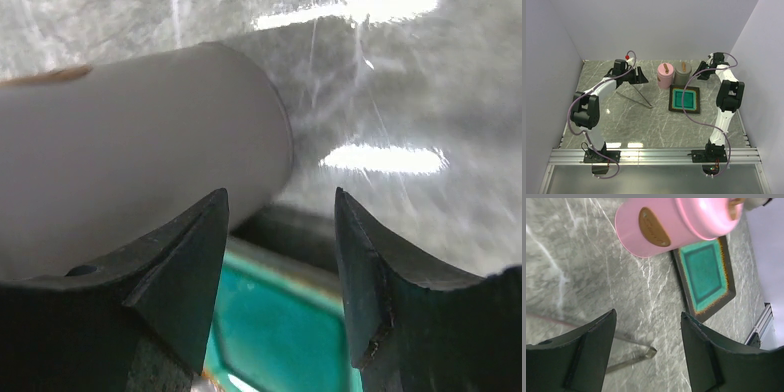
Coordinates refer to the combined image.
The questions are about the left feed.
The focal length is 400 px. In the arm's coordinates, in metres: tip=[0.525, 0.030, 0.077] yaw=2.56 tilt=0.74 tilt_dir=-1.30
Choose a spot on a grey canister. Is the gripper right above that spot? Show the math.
Grey canister: pixel (117, 161)
Spot straight below the gripper: (352, 148)
Error right in the picture ≈ -0.046 m
Error up in the picture ≈ 0.017 m (measured parallel to the ground, though from here the point appears below the landing spot)
Picture right, in the arm's axes = (cos(yaw), sin(yaw)) = (cos(2.56), sin(2.56)) = (-0.836, 0.549)
Picture up, in the arm's axes = (-sin(yaw), cos(yaw)) = (-0.549, -0.836)
Move = error right × picture right + error up × picture up = -0.046 × (-0.836, 0.549) + 0.017 × (-0.549, -0.836) = (0.029, -0.039) m
Target = tip + move = (0.525, 0.030) + (0.029, -0.039) = (0.554, -0.009) m
Length of the move = √(0.029² + (-0.039)²) = 0.049 m
Lined up (within 0.02 m)? 0.049 ≥ 0.02, so no
